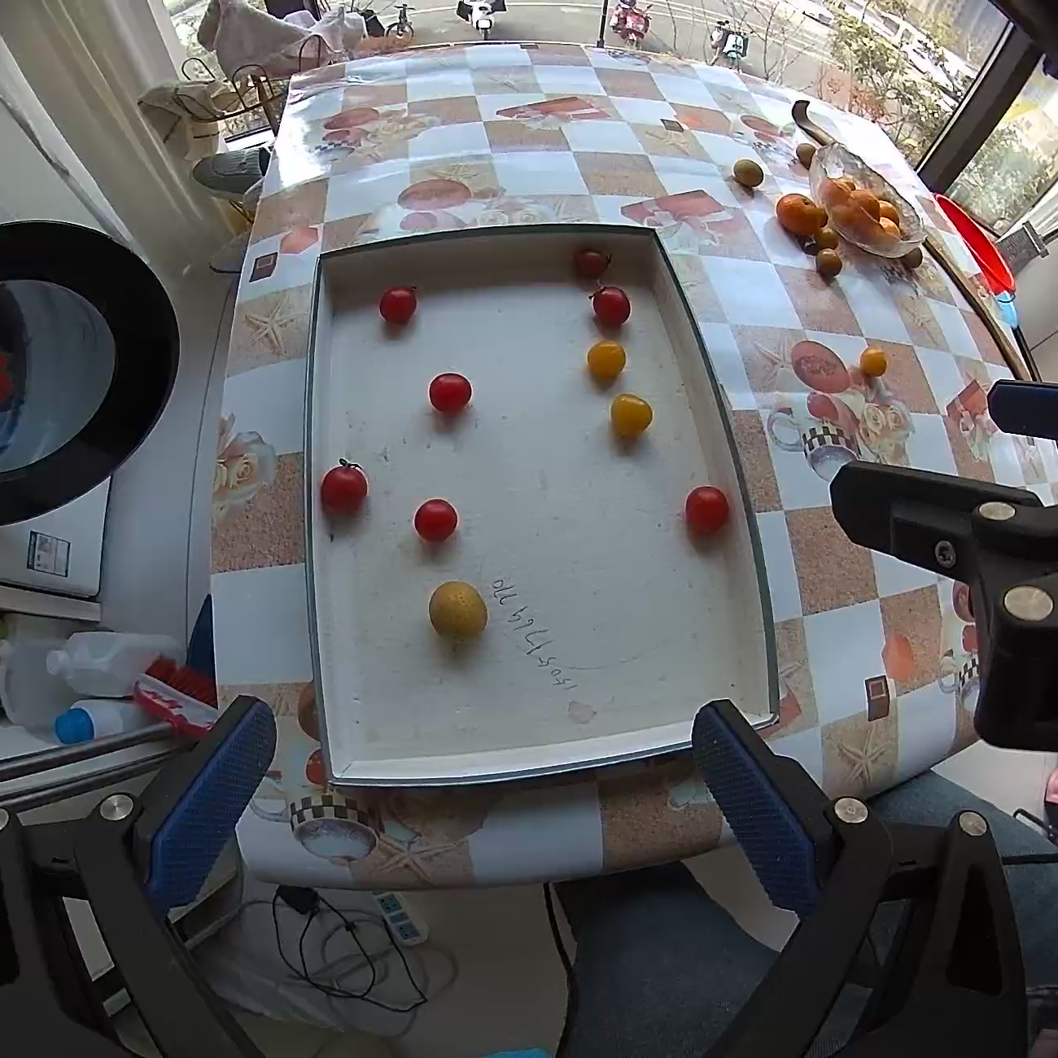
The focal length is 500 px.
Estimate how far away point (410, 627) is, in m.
0.241
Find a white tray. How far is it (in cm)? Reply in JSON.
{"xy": [573, 538], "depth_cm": 24.6}
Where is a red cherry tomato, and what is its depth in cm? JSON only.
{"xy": [437, 519], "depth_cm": 23.4}
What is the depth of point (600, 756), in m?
0.204
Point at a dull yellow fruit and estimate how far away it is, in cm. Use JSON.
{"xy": [456, 608], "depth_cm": 21.7}
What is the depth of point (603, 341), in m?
0.251
